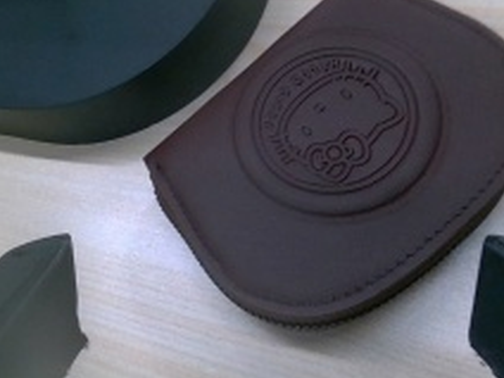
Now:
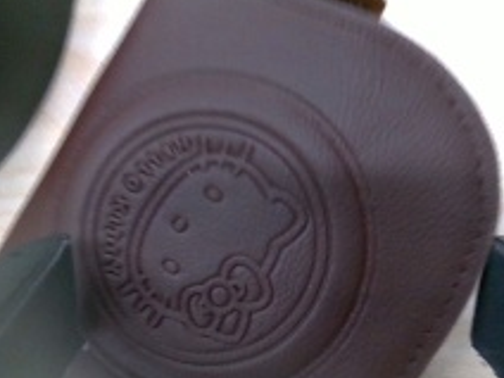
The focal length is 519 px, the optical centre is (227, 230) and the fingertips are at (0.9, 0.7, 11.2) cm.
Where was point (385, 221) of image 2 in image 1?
[455, 125]
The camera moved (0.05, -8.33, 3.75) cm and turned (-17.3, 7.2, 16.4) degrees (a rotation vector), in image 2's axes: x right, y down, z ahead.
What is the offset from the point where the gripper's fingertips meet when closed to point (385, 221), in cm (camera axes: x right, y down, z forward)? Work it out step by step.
Same point in image 1: (455, 125)
Lens distortion: small
With the camera's turn undone = (455, 125) rotated by (17.3, -7.2, -16.4) degrees = (341, -103)
Shift in y = -103 − 221 = -324 px
Pixels from centre = -103 − 230 = -333 px
Depth = (focal length × move down − pixels from centre × move ahead) ÷ shift = (519 × (-8.33) − (-333) × 3.75) ÷ (-324) = (-4323.27 − (-1248.75)) ÷ (-324) = -3074.52 ÷ (-324) = 9.5 cm
Right of the camera = (x − centre x) × depth ÷ focal length = (385 − 227) × 9.5 ÷ 519 = 2.9 cm
Down from the camera = (y − centre y) × depth ÷ focal length = (221 − 230) × 9.5 ÷ 519 = -0.2 cm
From the fingertips = (right, down, depth) − fingertips = (2.9, -0.2, 9.5) − (0.9, 0.7, 11.2) = (2.0, -0.9, -1.7) cm
Between the fingers? maybe
